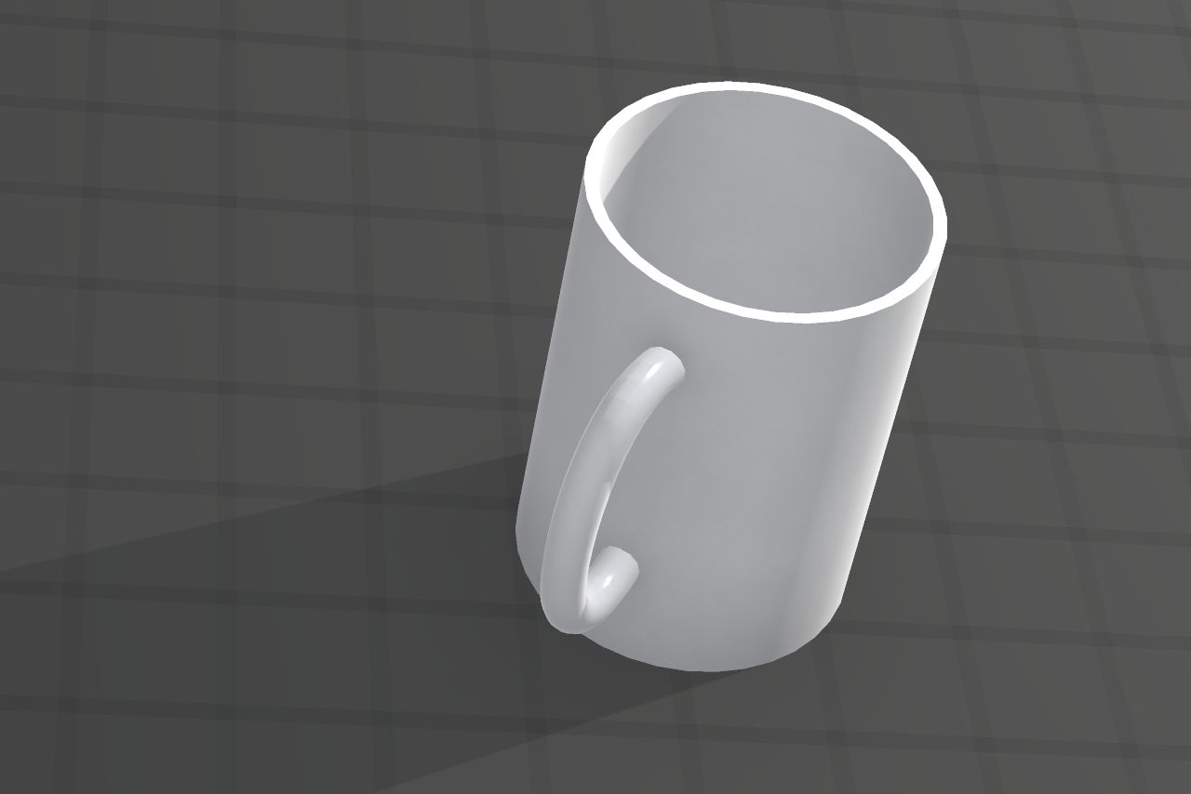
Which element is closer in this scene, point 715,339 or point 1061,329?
point 715,339

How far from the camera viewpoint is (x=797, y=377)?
71.9 cm

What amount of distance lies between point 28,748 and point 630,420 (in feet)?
0.48

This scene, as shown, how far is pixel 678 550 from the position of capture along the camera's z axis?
75.5cm

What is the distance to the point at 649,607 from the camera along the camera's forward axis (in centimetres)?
76.8

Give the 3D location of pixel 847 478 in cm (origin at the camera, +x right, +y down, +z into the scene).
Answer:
(5.4, 1.8, 75.3)

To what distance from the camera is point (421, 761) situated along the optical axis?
74.9cm

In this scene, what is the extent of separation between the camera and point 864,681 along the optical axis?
2.579 feet

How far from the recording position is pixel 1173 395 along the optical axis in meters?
0.87

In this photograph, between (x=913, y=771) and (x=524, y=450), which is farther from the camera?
(x=524, y=450)

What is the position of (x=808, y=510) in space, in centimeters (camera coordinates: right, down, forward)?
(4.6, 2.5, 75.2)

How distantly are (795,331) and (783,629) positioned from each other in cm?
9.6

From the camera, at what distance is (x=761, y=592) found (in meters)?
0.77

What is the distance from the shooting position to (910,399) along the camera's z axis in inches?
33.75

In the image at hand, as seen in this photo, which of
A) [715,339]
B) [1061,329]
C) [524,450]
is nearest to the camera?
[715,339]

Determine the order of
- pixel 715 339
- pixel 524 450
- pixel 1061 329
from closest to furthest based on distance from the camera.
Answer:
pixel 715 339 < pixel 524 450 < pixel 1061 329

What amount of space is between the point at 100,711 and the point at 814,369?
6.70 inches

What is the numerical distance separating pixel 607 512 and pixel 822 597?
58mm

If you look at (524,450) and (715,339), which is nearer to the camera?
(715,339)

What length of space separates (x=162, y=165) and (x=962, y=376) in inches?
8.18

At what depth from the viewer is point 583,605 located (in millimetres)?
733

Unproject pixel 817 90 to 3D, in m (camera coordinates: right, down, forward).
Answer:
(0.060, -0.083, 0.942)
